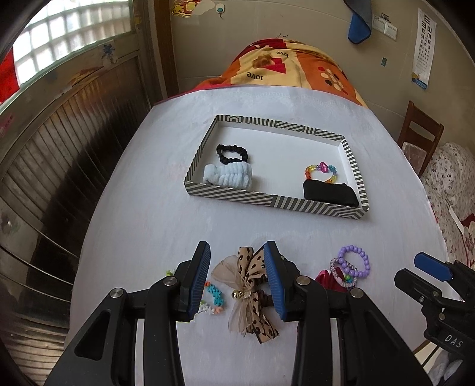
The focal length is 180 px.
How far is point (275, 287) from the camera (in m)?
0.083
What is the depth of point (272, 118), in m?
0.446
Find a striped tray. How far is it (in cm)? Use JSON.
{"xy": [193, 188], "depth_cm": 30.0}
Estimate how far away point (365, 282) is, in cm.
22.5
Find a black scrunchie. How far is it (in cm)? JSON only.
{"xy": [220, 148], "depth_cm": 37.1}
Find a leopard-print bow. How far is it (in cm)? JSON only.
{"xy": [243, 272], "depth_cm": 22.1}
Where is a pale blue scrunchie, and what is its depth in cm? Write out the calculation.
Position in the image: (234, 175)
Opposite edges: (204, 171), (251, 176)
Size in the image = sqrt((251 - 204)**2 + (176 - 171)**2) = 47 px
Actual size ~ 8.1 cm
Distance = focal length * actual size / size in the image = 180 * 8.1 / 47 = 31.0 cm
